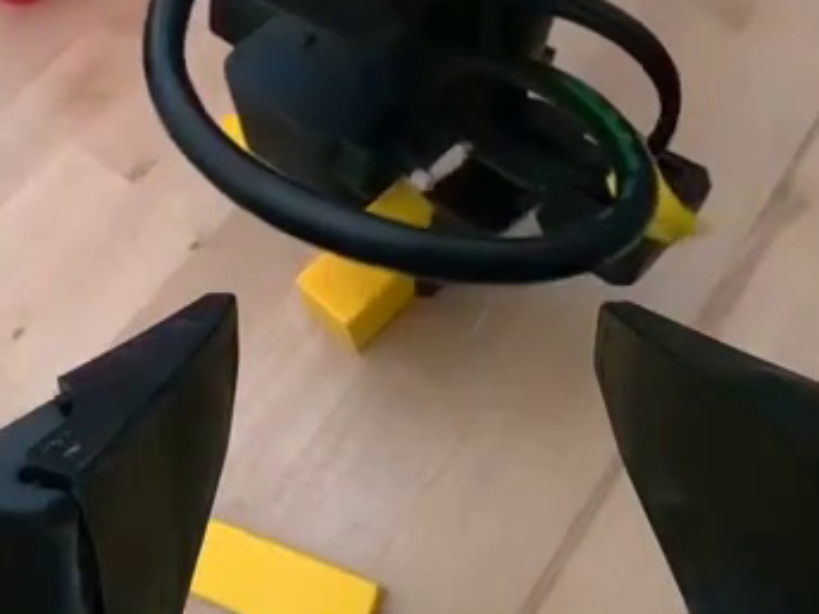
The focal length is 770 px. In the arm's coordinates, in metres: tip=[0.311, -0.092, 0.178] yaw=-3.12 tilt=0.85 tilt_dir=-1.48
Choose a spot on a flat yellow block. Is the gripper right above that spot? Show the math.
Flat yellow block: pixel (282, 579)
Going straight down, the gripper lands at: (418, 512)
Gap right in the picture ≈ -0.046 m
Gap up in the picture ≈ -0.022 m
Picture right, in the arm's axes = (cos(yaw), sin(yaw)) = (cos(-3.12), sin(-3.12)) = (-1.000, -0.022)
Picture up, in the arm's axes = (-sin(yaw), cos(yaw)) = (0.022, -1.000)
Move = gap right * picture right + gap up * picture up = -0.046 * (-1.000, -0.022) + (-0.022) * (0.022, -1.000) = (0.046, 0.023) m
Target = tip + move = (0.311, -0.092) + (0.046, 0.023) = (0.357, -0.069) m
Length of the move = sqrt(0.046^2 + 0.023^2) = 0.051 m
Lined up (within 0.02 m)? 0.051 >= 0.02, so no
